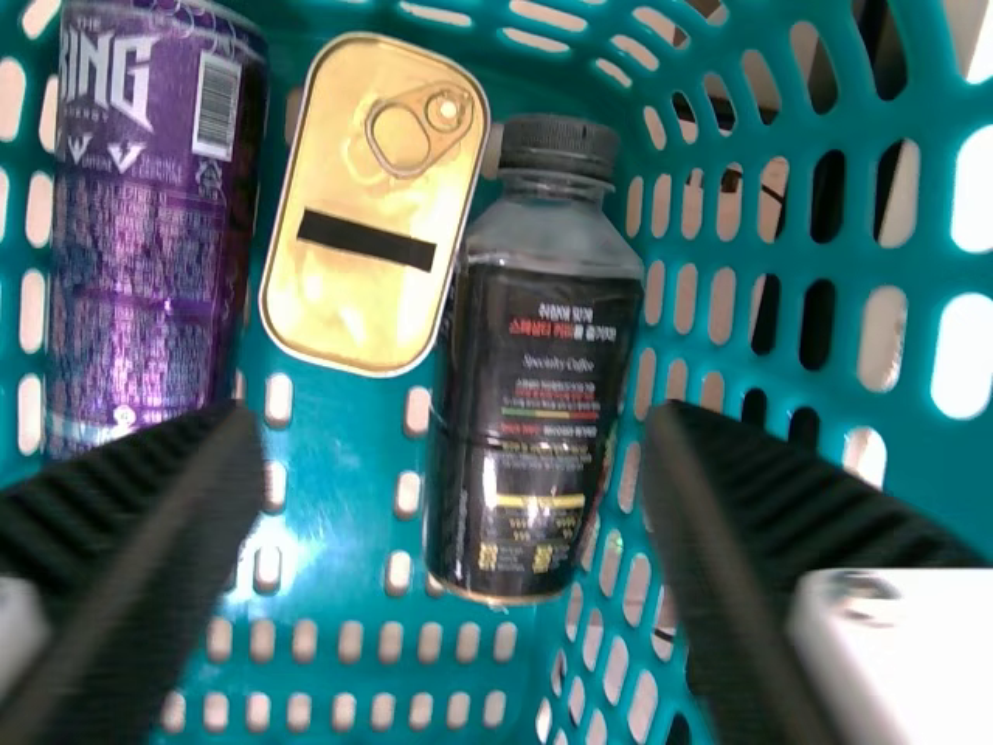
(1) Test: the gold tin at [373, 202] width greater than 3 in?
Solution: Nope.
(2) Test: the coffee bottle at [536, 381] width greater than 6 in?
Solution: Nope.
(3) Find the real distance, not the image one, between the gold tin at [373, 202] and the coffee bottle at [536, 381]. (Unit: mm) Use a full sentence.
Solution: distance from the gold tin at [373, 202] to the coffee bottle at [536, 381] is roughly 72 mm
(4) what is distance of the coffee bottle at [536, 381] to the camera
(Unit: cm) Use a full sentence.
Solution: Looking through the camera, the coffee bottle at [536, 381] is about 18.5 cm away.
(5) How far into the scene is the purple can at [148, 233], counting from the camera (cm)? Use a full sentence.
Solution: From the viewpoint of this photo, the purple can at [148, 233] is 16.3 cm away.
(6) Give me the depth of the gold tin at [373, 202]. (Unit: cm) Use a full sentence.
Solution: Measured from the camera, the gold tin at [373, 202] is 17.9 cm away.
